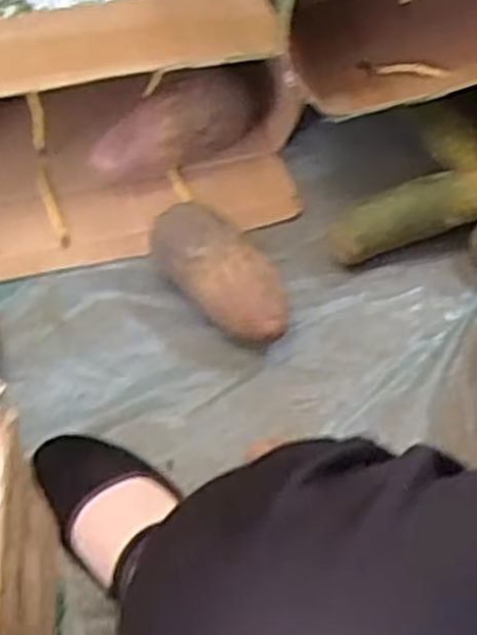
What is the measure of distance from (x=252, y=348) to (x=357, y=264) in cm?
13.0

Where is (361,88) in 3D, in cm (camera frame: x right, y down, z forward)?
(11.2, -21.0, 74.8)

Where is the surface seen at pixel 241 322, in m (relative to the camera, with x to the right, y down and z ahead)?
(0.002, 0.004, 0.677)

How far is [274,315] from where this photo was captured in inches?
26.64

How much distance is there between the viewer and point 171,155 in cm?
78.4

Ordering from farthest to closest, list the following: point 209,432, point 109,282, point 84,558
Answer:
point 109,282 > point 209,432 > point 84,558

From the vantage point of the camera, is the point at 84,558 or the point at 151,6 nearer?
the point at 84,558

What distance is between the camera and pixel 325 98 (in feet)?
2.438

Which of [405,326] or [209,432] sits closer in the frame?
[209,432]

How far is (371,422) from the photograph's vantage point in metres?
0.679

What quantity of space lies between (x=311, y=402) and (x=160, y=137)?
0.934ft

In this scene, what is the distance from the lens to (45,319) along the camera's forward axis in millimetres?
710

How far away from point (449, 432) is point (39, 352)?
351 millimetres

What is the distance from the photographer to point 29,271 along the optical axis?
74.3 cm

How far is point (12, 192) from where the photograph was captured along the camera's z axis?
2.535 feet

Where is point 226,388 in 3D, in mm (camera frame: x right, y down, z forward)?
(-10, 60, 690)

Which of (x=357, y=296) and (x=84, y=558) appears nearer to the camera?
(x=84, y=558)

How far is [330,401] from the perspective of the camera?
698 millimetres

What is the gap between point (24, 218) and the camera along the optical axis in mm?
758

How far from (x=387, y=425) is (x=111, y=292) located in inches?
10.48

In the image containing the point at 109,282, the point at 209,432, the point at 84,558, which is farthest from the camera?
the point at 109,282

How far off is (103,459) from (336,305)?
0.265m

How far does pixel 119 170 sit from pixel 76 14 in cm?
14.7
